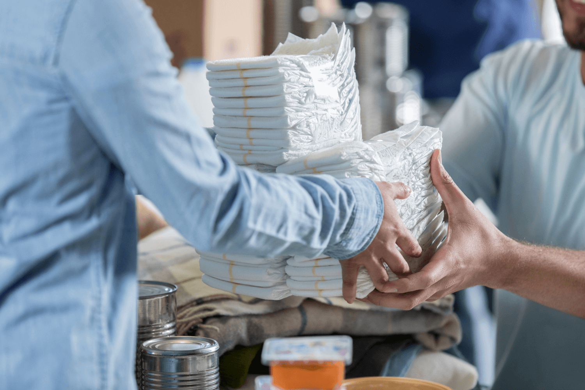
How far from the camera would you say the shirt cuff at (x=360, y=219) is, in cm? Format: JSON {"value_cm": 90.1}
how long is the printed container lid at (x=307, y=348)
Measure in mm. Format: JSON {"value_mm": 89}
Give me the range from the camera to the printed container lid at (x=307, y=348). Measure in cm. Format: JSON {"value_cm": 86.9}
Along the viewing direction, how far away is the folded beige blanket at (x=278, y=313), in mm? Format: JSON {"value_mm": 1192}
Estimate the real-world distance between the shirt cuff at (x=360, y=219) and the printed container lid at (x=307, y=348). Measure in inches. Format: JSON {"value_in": 5.7}
